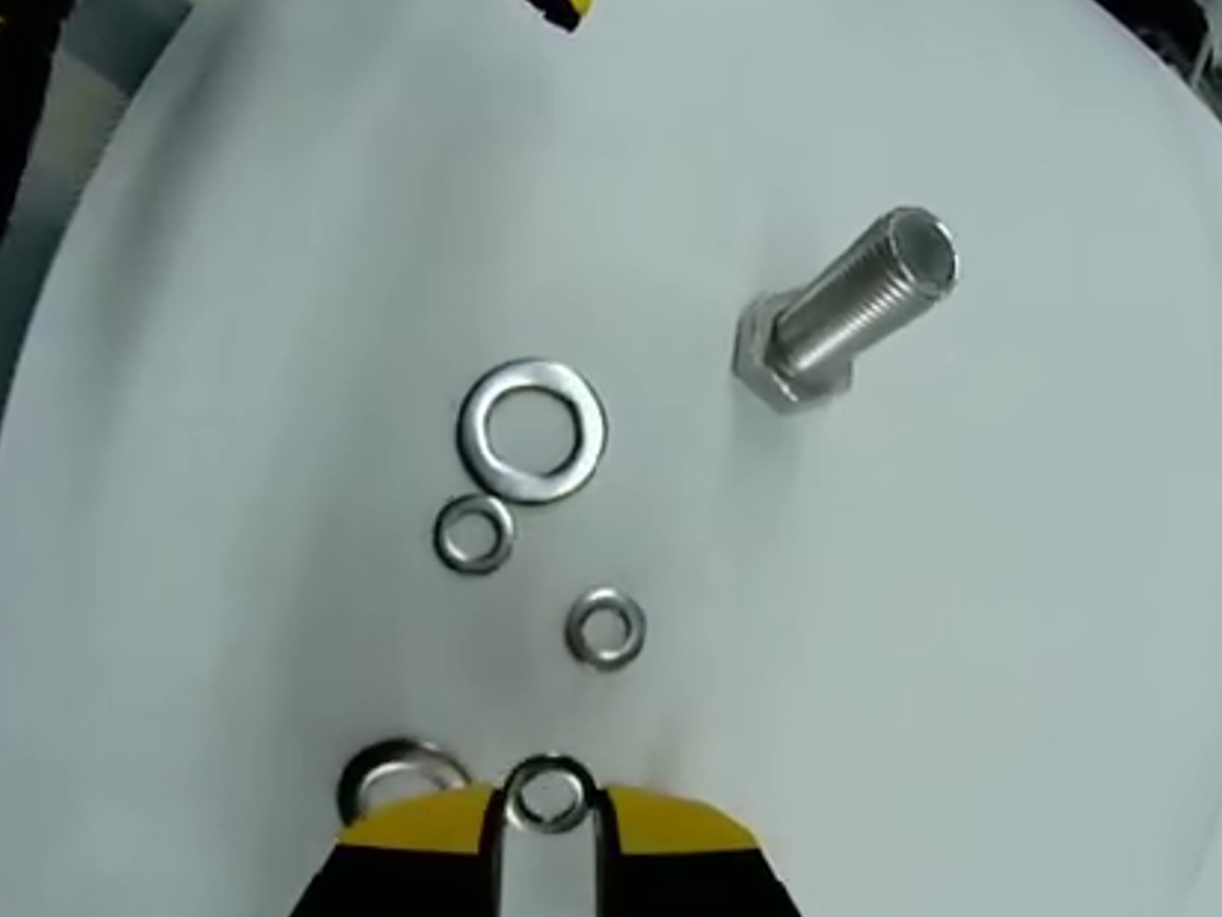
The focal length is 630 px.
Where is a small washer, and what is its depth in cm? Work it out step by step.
Position in the image: (603, 603)
Opposite edges: (576, 600), (633, 657)
Apparent size = √((633 - 576)² + (657 - 600)²) = 81 px
Real size ≈ 2.0 cm
Depth = focal length × real size / apparent size = 630 × 2.0 / 81 = 15.6 cm
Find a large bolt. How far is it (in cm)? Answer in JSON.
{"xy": [802, 339], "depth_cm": 12.9}
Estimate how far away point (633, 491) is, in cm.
15.2
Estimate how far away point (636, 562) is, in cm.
15.1
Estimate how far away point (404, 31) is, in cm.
16.3
